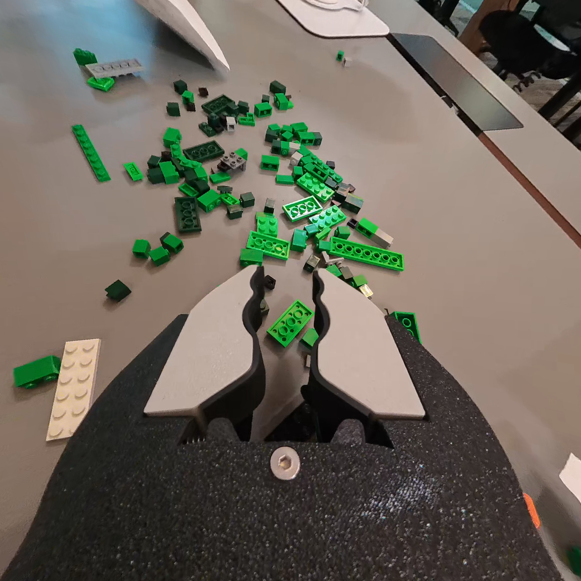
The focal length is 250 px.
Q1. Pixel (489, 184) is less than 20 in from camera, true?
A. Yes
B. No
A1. A. Yes

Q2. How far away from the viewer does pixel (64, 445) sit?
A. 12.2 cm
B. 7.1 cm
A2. A. 12.2 cm

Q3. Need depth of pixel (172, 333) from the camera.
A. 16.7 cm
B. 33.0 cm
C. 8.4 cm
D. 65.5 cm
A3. C. 8.4 cm

